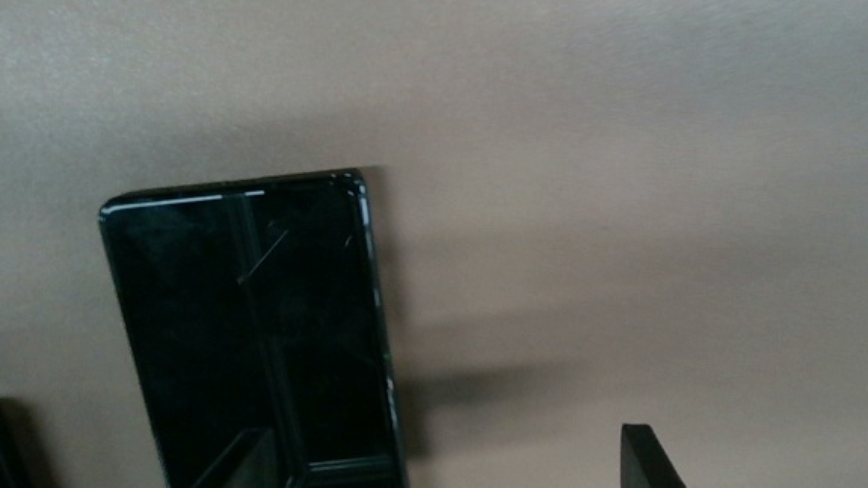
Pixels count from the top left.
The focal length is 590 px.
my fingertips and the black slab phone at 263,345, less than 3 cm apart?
No.

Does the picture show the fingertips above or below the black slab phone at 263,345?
Below.

